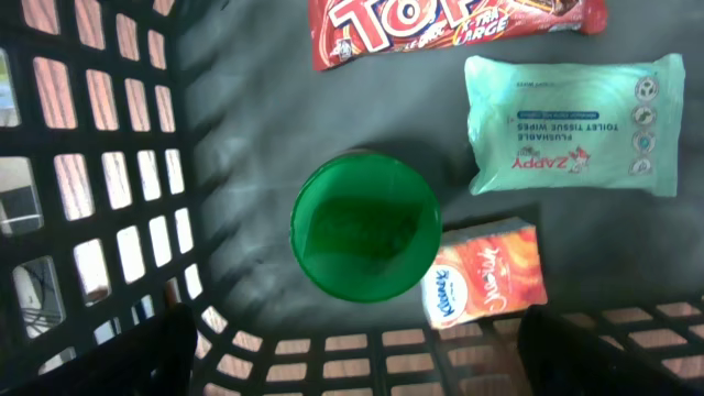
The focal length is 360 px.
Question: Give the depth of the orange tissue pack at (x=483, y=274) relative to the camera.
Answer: The orange tissue pack at (x=483, y=274) sits about 21.8 centimetres away.

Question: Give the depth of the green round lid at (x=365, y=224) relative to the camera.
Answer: The green round lid at (x=365, y=224) sits about 15.6 centimetres away.

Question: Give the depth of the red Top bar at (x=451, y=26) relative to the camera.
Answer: The red Top bar at (x=451, y=26) sits about 21.1 centimetres away.

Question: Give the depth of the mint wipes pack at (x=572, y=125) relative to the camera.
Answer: The mint wipes pack at (x=572, y=125) sits about 21.0 centimetres away.

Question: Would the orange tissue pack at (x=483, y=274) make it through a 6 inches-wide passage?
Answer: yes

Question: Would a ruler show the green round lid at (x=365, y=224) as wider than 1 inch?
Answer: yes

